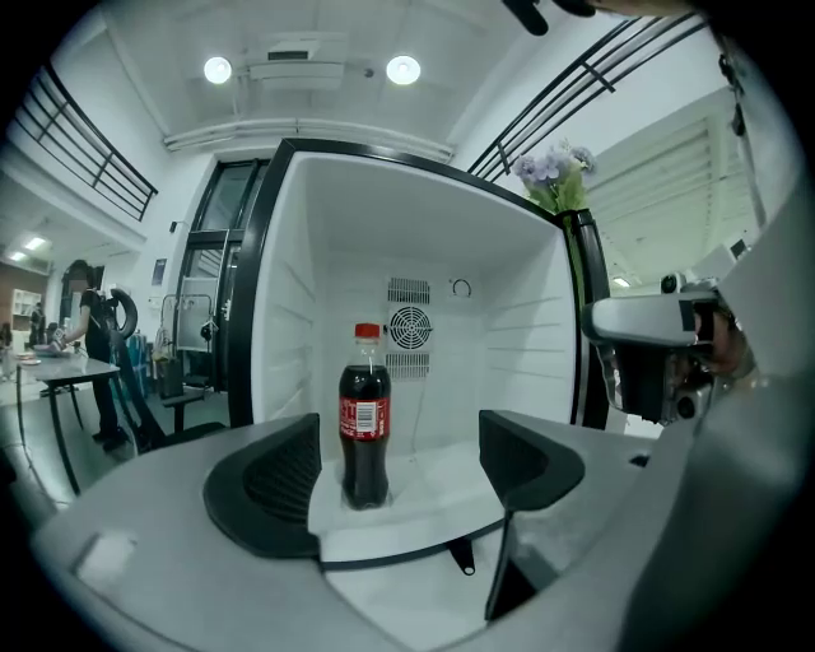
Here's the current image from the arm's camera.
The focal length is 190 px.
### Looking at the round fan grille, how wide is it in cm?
Something like 8.2 centimeters.

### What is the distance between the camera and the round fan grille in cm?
Somewhere near 36.9 centimeters.

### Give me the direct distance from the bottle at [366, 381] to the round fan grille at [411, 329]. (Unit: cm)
18.1 centimeters or so.

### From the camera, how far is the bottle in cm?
Somewhere near 20.4 centimeters.

